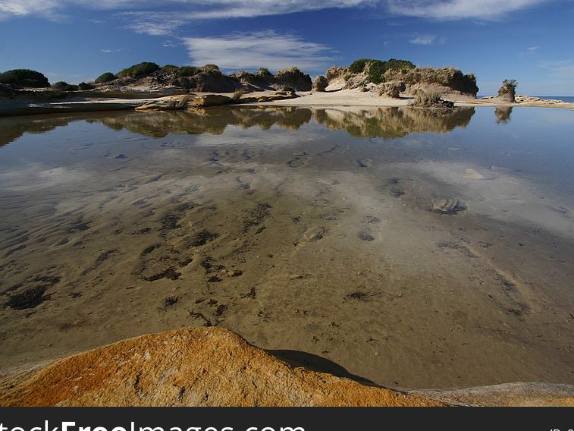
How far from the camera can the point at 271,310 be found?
2847 mm

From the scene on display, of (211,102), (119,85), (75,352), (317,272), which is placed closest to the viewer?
(75,352)

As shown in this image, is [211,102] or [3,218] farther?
[211,102]

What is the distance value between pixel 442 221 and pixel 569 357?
2433 mm

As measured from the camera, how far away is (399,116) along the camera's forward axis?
20.5 metres

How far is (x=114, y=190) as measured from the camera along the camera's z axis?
5.88 m

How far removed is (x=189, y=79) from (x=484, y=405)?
4592 cm

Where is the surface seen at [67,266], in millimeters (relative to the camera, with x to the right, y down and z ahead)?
(-2472, 573, 3513)

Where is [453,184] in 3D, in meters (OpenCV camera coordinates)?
(3.50, -0.66, 6.21)

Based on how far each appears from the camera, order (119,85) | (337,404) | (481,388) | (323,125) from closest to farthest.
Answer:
(337,404)
(481,388)
(323,125)
(119,85)

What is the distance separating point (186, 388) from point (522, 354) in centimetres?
250

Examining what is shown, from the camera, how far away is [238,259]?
11.9 ft

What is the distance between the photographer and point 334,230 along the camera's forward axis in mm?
4254

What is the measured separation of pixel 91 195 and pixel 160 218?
1.96 meters

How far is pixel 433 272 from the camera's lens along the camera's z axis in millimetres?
3348

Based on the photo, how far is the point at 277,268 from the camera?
3.45 meters

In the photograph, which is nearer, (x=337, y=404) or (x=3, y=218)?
(x=337, y=404)

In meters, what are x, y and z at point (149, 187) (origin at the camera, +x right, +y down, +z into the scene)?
(-2.68, -0.56, 6.02)

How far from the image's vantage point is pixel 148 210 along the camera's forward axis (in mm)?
4917

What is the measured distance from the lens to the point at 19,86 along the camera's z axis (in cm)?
3253

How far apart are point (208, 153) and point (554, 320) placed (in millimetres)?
8284

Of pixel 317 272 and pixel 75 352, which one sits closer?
pixel 75 352

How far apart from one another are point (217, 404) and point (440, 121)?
20.8m
